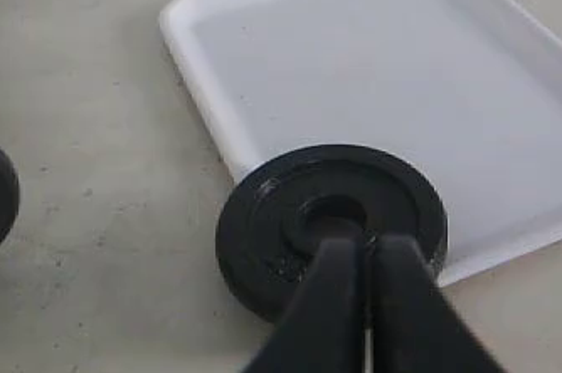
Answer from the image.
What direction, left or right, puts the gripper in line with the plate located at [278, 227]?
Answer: That's left.
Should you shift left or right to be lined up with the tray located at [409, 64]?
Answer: Right, that's it.
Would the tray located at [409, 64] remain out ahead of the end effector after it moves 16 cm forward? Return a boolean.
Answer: true
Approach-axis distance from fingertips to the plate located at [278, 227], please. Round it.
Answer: Something like 19 cm.
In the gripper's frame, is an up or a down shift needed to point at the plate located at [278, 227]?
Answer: It's down.
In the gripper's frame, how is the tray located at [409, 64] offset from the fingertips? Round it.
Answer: Shift 3 cm to the right, 9 cm down and 34 cm forward.
